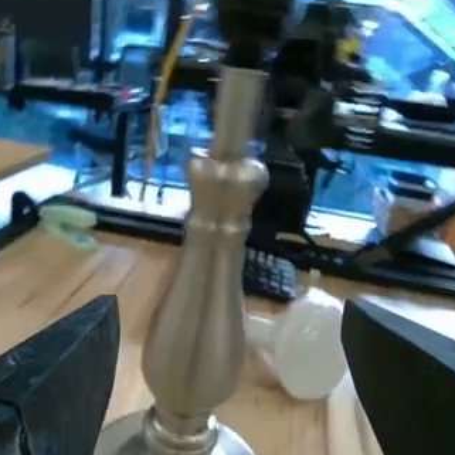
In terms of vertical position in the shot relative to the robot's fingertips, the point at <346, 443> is further down.
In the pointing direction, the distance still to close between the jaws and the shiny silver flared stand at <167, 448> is 4.8in.
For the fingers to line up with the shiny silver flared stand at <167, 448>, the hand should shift 0.6in to the left.
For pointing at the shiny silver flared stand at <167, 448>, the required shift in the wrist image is down.
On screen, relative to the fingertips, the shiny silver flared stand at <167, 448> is lower.
